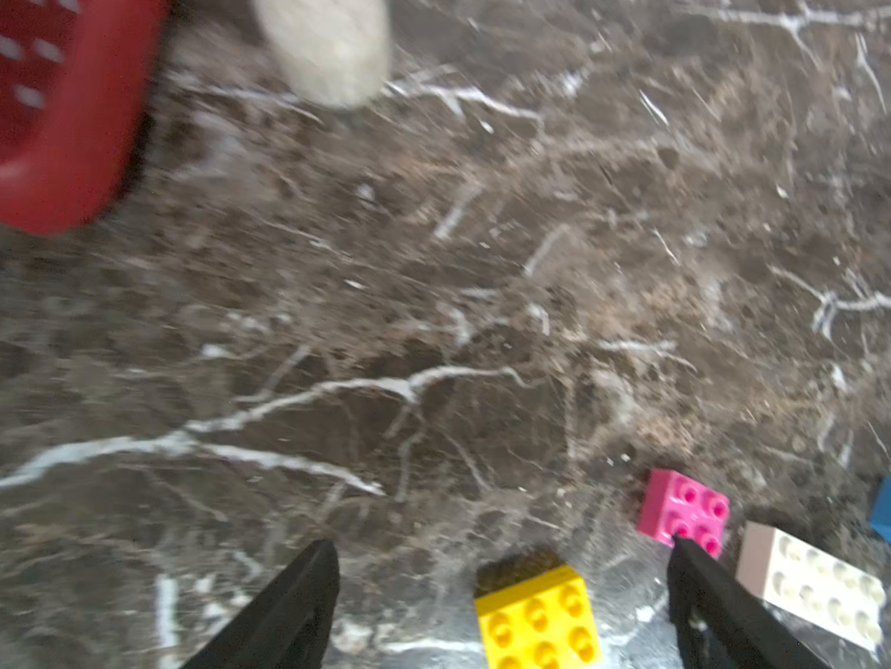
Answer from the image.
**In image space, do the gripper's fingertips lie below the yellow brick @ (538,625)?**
No

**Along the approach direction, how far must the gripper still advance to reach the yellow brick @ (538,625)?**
32 millimeters

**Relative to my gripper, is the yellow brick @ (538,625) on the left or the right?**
Right

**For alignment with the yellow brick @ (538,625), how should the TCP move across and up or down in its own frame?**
Right 16 millimeters, down 84 millimeters

